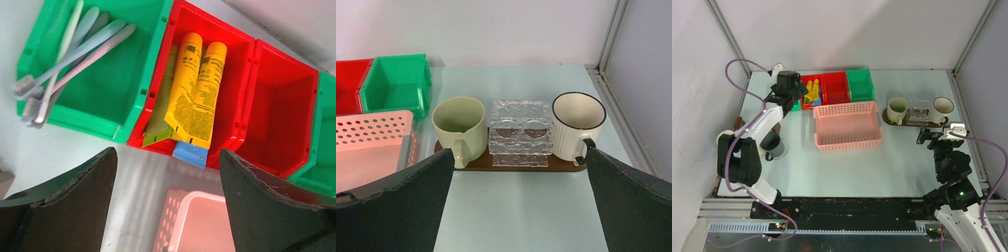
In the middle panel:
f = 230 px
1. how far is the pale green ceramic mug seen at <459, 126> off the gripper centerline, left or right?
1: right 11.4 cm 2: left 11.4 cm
2: left 11.4 cm
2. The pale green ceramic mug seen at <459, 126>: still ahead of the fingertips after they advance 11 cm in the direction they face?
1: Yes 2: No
1: Yes
